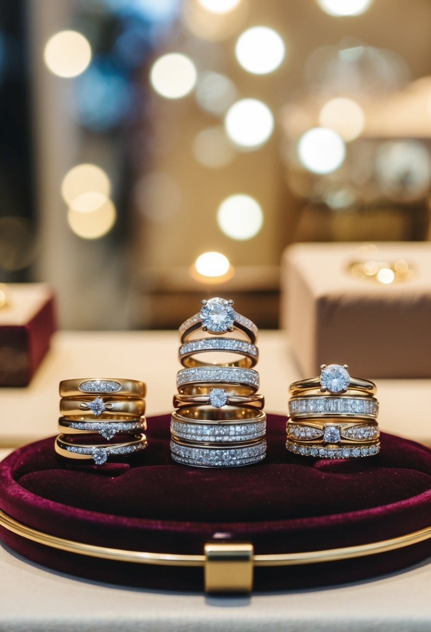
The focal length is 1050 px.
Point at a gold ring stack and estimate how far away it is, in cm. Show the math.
Position in the image: (217, 391)
Edges: (217, 298), (217, 465)
Apparent size = 465 - 298 = 167 px
Real size ≈ 4.1 cm
Distance from the camera = focal length × real size / apparent size = 1050 × 4.1 / 167 = 25.8 cm
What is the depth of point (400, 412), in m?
0.310
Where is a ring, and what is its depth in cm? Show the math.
Position in the image: (217, 453)
Edges: (172, 453), (265, 453)
Apparent size = 265 - 172 = 93 px
Real size ≈ 2.2 cm
Distance from the camera = focal length × real size / apparent size = 1050 × 2.2 / 93 = 24.8 cm
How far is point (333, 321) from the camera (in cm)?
33.2
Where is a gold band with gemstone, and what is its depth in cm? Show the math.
Position in the image: (103, 387)
Edges: (60, 386), (146, 388)
Apparent size = √((146 - 60)² + (388 - 386)²) = 86 px
Real size ≈ 2.1 cm
Distance from the camera = focal length × real size / apparent size = 1050 × 2.1 / 86 = 25.6 cm
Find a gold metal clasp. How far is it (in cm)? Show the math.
Position in the image: (229, 567)
Edges: (226, 592), (230, 542)
Apparent size = √((230 - 226)² + (592 - 542)²) = 50 px
Real size ≈ 1.0 cm
Distance from the camera = focal length × real size / apparent size = 1050 × 1.0 / 50 = 21.0 cm
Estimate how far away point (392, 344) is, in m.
0.336
